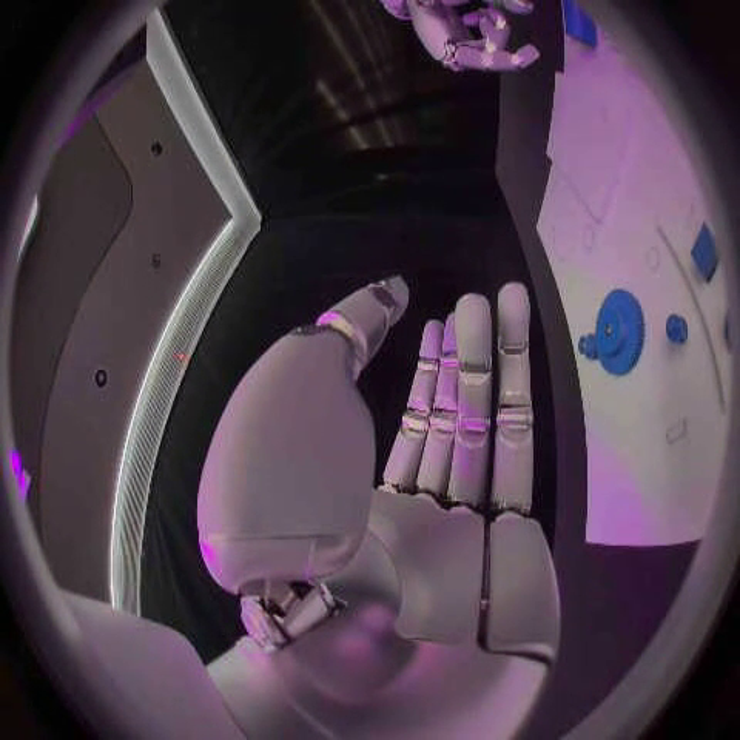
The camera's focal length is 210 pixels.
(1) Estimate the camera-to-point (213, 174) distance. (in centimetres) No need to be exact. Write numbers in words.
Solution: Ninety-five centimetres
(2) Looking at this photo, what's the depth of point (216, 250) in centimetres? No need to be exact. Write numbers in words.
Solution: One hundred eight centimetres
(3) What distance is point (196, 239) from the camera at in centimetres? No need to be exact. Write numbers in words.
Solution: Ninety-nine centimetres
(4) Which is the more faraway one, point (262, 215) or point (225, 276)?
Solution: Point (262, 215)
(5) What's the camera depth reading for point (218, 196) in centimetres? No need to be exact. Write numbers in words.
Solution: One hundred four centimetres
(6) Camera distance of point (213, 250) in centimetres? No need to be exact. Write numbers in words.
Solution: One hundred six centimetres
